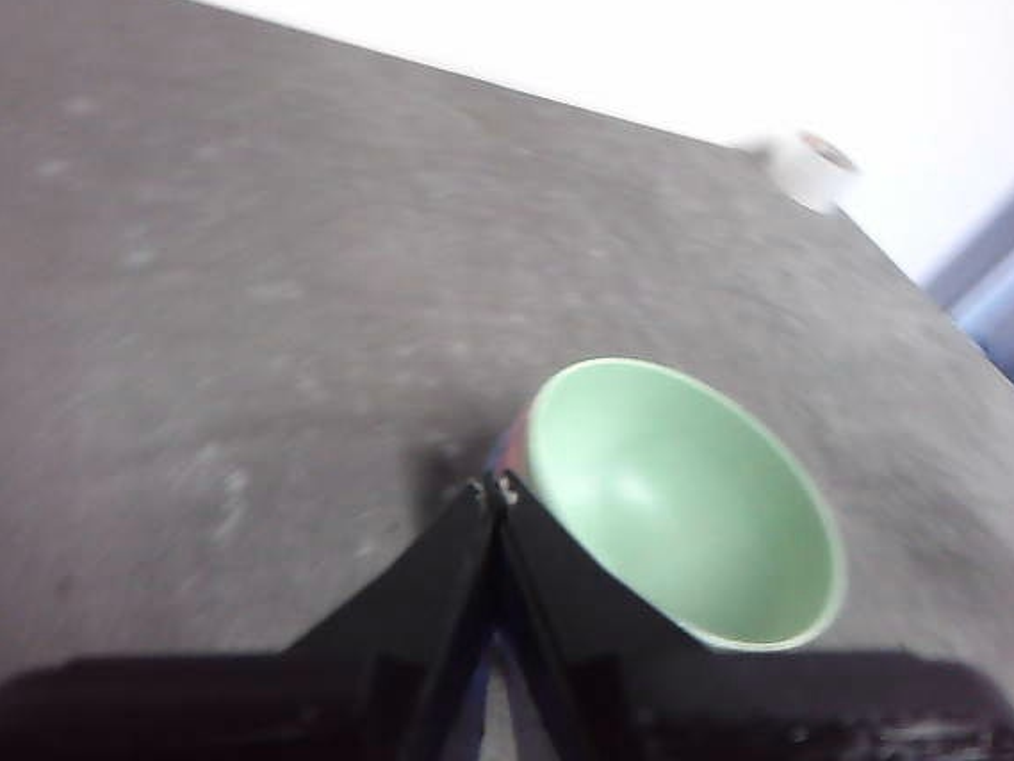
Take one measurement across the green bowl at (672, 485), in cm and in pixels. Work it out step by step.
True size ≈ 15.4 cm
Edge pixels: (543, 385), (833, 614)
Apparent size = √((833 − 543)² + (614 − 385)²) = 370 px
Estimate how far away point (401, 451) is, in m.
0.449
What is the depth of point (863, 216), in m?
1.278
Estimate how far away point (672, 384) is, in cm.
40.8
